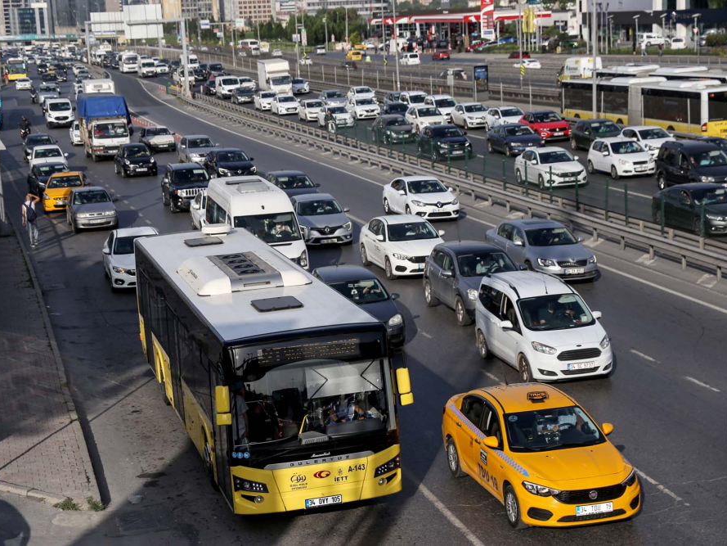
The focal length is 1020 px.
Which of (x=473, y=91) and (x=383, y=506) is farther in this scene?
(x=473, y=91)

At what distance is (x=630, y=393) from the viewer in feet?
54.4

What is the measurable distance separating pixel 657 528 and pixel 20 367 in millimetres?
12247

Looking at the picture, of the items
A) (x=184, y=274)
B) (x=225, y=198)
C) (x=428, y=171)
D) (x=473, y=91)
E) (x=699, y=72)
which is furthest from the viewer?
(x=473, y=91)

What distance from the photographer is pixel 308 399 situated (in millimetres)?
11354

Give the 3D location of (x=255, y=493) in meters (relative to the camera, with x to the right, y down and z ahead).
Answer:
(-1.22, 2.48, 11.45)

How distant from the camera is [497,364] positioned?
18.6m

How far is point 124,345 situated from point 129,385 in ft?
9.47

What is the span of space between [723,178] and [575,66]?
37160mm

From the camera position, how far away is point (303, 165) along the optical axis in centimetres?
4654

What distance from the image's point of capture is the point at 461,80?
76203 mm

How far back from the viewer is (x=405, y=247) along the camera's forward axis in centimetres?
2509

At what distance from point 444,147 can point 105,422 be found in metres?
26.7

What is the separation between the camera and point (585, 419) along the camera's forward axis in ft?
40.7

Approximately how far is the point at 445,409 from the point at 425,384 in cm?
373

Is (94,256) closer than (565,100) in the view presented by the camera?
Yes

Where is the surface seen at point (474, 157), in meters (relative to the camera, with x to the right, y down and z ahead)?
(4.06, -4.21, 37.20)

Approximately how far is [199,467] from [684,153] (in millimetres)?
24417

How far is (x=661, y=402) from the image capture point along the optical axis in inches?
632

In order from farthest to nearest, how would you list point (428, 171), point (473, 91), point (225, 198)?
point (473, 91) → point (428, 171) → point (225, 198)

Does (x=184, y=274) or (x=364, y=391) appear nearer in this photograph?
(x=364, y=391)

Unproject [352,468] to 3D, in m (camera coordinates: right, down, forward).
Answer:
(-0.12, 2.23, 11.59)

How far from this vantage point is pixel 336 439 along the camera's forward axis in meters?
11.4
